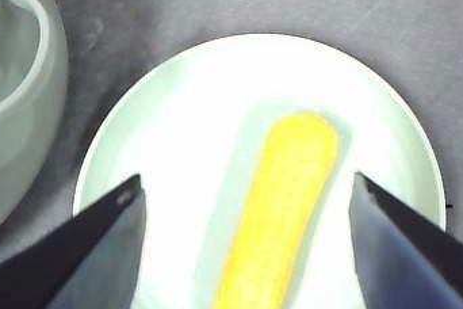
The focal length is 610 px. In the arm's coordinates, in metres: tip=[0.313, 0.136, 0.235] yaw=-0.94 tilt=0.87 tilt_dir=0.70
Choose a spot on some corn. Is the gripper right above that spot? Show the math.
Corn: at (299, 148)
Where the gripper would land: (273, 306)
Error right in the image: about 0.014 m
Error up in the image: about 0.077 m
Image right, in the arm's axes = (cos(yaw), sin(yaw)) = (cos(-0.94), sin(-0.94)) = (0.590, -0.808)
Image up, in the arm's axes = (-sin(yaw), cos(yaw)) = (0.808, 0.590)
Move = error right * image right + error up * image up = 0.014 * (0.590, -0.808) + 0.077 * (0.808, 0.590) = (0.070, 0.034) m
New position = tip + move = (0.313, 0.136) + (0.070, 0.034) = (0.383, 0.170) m
Distance to move = sqrt(0.070^2 + 0.034^2) = 0.078 m
Lined up (within 0.02 m)? 0.078 >= 0.02, so no
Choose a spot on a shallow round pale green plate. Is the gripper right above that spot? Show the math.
Shallow round pale green plate: at (188, 128)
Where the gripper would land: (273, 306)
Error right in the image: about -0.051 m
Error up in the image: about 0.104 m
Image right, in the arm's axes = (cos(yaw), sin(yaw)) = (cos(-0.94), sin(-0.94)) = (0.590, -0.808)
Image up, in the arm's axes = (-sin(yaw), cos(yaw)) = (0.808, 0.590)
Move = error right * image right + error up * image up = -0.051 * (0.590, -0.808) + 0.104 * (0.808, 0.590) = (0.054, 0.103) m
New position = tip + move = (0.313, 0.136) + (0.054, 0.103) = (0.367, 0.239) m
Distance to move = sqrt(0.054^2 + 0.103^2) = 0.116 m
Lined up (within 0.02 m)? 0.116 >= 0.02, so no
